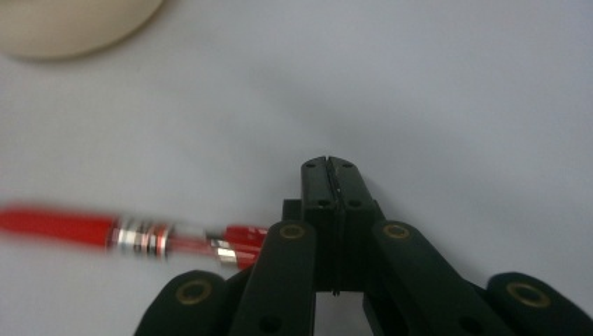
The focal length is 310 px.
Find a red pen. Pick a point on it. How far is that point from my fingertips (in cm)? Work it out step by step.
Where the fingertips would meet: pixel (320, 185), depth ≈ 11.2 cm
Red pen: pixel (105, 231), depth ≈ 10.7 cm
Forward = object depth − fingertip depth = 10.7 − 11.2 = -0.5 cm
Right of the fingertips ≈ -7.6 cm
Down from the fingertips ≈ 1.6 cm
Straight-line distance = √(forward² + right² + down²) = √((-0.5)² + (-7.6)² + 1.6²) = 7.8 cm
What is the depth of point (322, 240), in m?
0.08
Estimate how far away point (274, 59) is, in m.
0.14
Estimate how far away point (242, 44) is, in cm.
13.8
